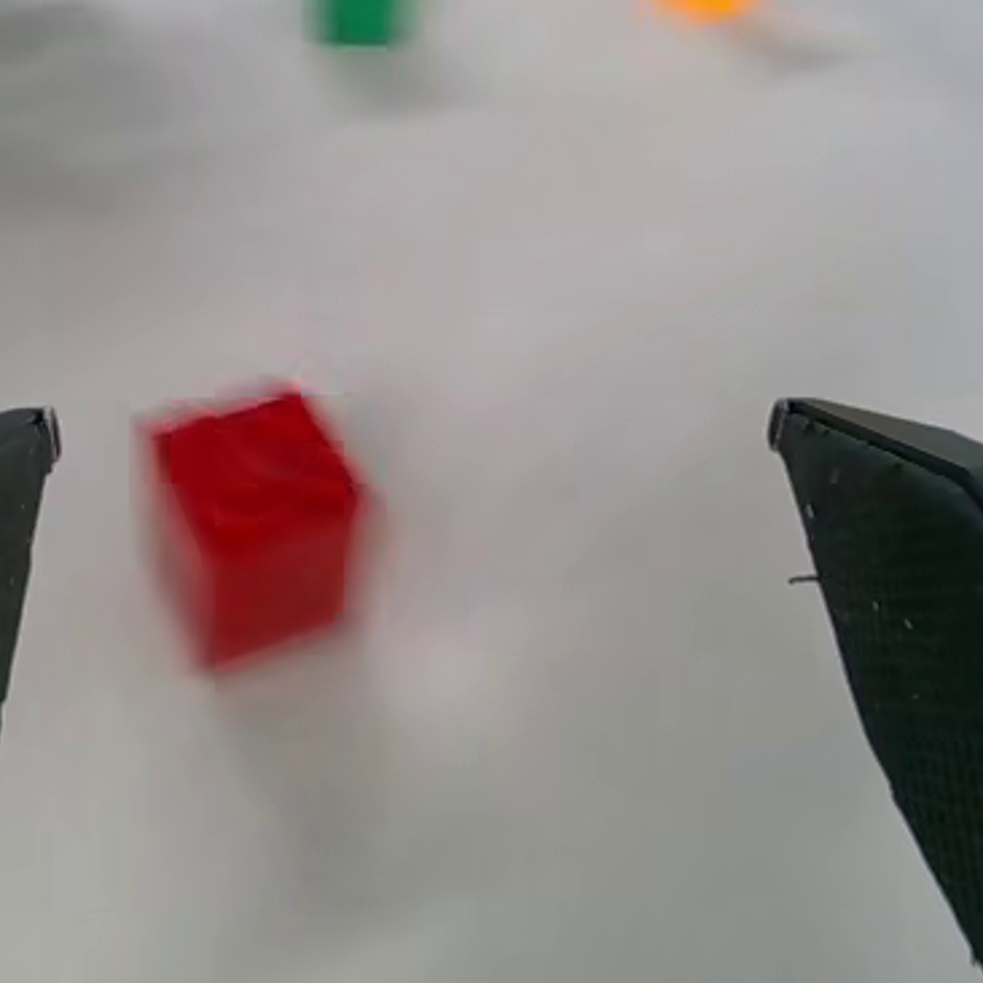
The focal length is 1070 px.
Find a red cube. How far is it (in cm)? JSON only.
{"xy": [259, 495], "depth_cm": 17.8}
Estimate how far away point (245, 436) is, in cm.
18.7
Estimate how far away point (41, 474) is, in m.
0.105
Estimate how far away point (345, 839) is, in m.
0.177
